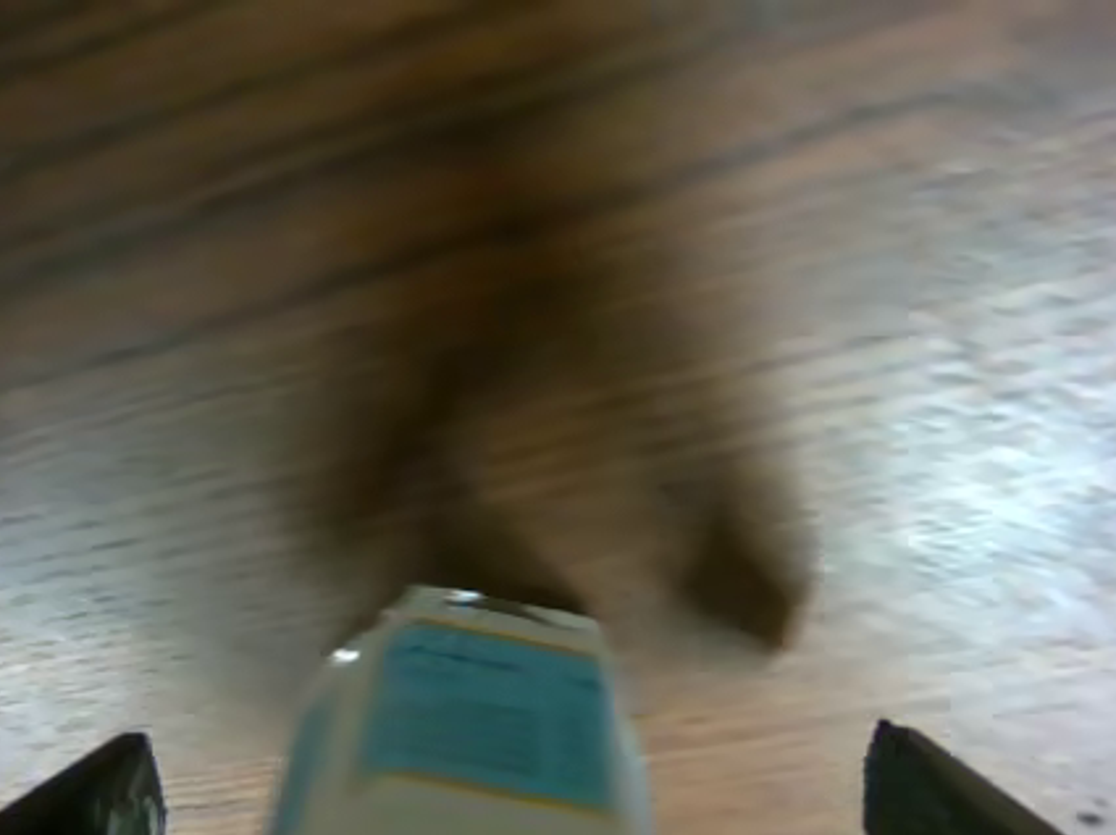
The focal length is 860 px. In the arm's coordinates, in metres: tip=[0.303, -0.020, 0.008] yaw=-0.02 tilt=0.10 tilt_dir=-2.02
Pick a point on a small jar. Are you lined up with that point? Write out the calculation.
Small jar: pixel (471, 749)
Going straight down, the gripper lands at: (486, 662)
Offset right in the image ≈ 0.000 m
Offset up in the image ≈ 0.013 m, ignoring height (the point only appears below the landing spot because of the viewpoint)
Image right, in the arm's axes = (cos(yaw), sin(yaw)) = (cos(-0.02), sin(-0.02)) = (1.000, -0.020)
Image up, in the arm's axes = (-sin(yaw), cos(yaw)) = (0.020, 1.000)
Move = offset right * image right + offset up * image up = 0.000 * (1.000, -0.020) + 0.013 * (0.020, 1.000) = (0.000, 0.013) m
New position = tip + move = (0.303, -0.020) + (0.000, 0.013) = (0.303, -0.007) m
Length of the move = sqrt(0.000^2 + 0.013^2) = 0.013 m
Lined up (within 0.02 m)? 0.013 < 0.02, so yes
